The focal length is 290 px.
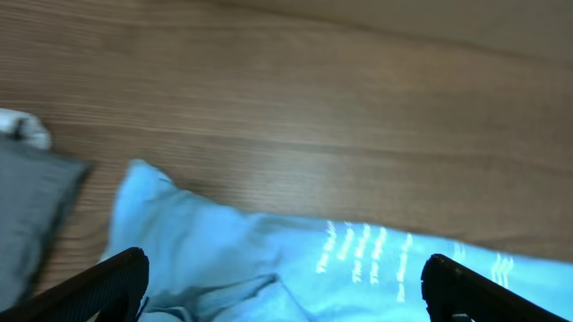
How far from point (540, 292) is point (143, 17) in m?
0.578

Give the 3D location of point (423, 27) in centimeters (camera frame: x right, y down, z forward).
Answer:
(18.4, -18.3, 39.1)

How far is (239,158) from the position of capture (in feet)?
1.044

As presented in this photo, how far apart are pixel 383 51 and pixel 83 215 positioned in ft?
1.274

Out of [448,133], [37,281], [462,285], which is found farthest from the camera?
[448,133]

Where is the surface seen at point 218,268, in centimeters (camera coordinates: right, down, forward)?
(-6.7, 10.5, 28.4)

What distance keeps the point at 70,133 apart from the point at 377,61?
1.173 feet

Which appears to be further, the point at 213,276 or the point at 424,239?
the point at 424,239

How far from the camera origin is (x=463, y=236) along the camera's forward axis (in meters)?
0.353

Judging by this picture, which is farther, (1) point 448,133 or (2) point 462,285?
(1) point 448,133

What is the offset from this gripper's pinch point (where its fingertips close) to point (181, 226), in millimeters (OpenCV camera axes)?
(-103, 30, 188)

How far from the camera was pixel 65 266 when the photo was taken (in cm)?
27.1

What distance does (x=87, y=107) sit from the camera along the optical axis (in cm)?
29.7

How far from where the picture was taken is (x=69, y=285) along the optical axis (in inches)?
2.62

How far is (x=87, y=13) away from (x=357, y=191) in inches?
14.08

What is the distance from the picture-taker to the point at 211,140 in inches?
12.42

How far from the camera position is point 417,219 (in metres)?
0.346

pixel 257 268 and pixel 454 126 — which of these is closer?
pixel 257 268

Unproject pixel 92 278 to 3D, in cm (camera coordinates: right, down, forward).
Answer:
(-4.8, 2.9, 7.0)

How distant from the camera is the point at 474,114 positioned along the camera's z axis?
38.6 centimetres

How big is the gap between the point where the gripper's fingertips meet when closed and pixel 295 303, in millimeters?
224

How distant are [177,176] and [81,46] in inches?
6.84

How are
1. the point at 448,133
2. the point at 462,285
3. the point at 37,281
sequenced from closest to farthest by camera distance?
the point at 462,285
the point at 37,281
the point at 448,133

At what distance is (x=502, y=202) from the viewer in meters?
0.372

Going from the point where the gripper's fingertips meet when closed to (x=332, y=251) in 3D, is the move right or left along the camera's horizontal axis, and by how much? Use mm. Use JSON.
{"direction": "right", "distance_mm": 49}

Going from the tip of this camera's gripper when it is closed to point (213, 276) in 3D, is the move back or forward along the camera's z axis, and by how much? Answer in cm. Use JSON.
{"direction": "forward", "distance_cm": 18.7}

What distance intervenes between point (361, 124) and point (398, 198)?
0.098 meters
